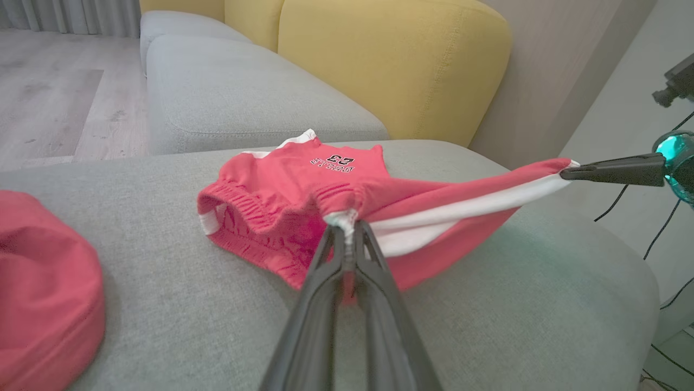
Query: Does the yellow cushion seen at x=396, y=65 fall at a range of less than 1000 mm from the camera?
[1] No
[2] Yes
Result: [2]
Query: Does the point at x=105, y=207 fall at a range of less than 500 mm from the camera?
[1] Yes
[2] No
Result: [1]
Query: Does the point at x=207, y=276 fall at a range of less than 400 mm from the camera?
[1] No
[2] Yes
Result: [2]
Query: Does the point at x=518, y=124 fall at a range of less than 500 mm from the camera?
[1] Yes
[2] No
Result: [2]
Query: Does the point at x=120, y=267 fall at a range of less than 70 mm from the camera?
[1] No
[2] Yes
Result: [1]
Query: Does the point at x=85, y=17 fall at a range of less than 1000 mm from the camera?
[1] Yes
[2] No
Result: [2]
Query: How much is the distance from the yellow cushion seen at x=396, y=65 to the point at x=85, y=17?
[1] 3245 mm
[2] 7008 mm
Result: [1]
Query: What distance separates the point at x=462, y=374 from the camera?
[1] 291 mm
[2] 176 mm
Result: [2]
